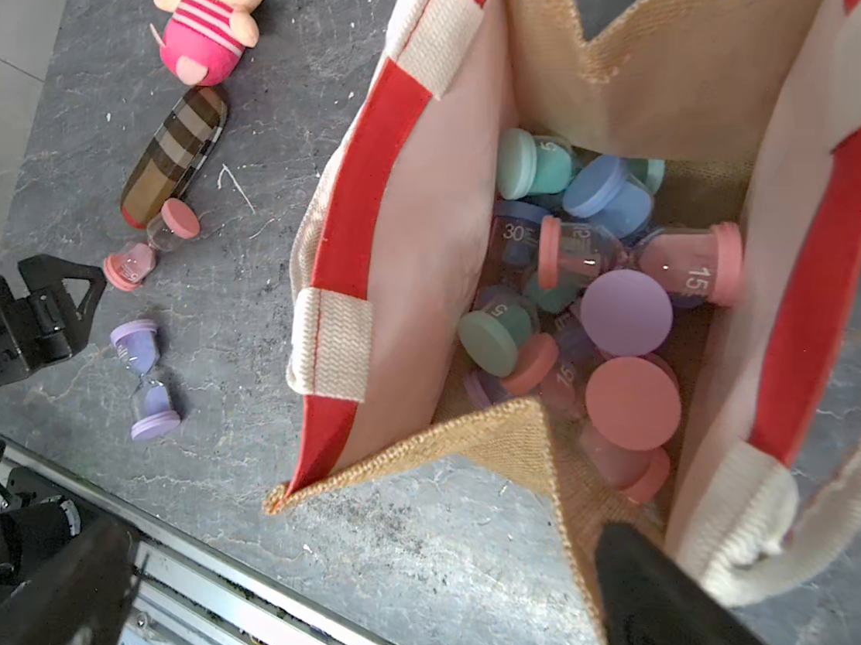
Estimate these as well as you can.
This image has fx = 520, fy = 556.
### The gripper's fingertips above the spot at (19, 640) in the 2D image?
yes

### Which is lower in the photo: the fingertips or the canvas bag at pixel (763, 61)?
the fingertips

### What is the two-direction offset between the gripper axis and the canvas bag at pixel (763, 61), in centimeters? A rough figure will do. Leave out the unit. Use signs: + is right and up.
17, 5

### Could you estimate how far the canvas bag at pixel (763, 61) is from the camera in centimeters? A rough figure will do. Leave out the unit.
22

